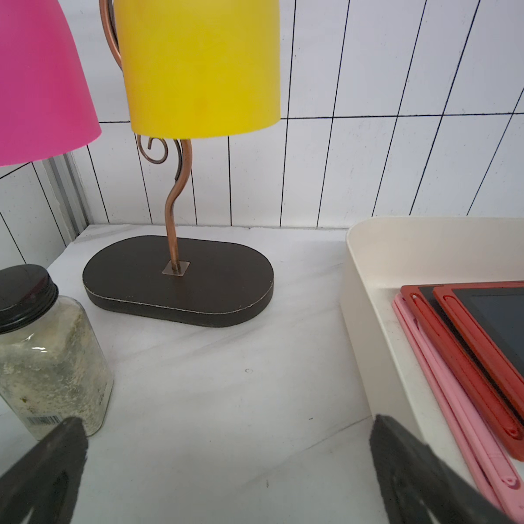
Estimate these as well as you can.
Operator: Where's the red tablet at column 496, row 410 relative to the claw, left or right?
Robot: right
Operator: Estimate how much forward motion is left before the fingertips draw level with the red tablet at column 496, row 410. (in inches) Digits only.
Robot: 2.7
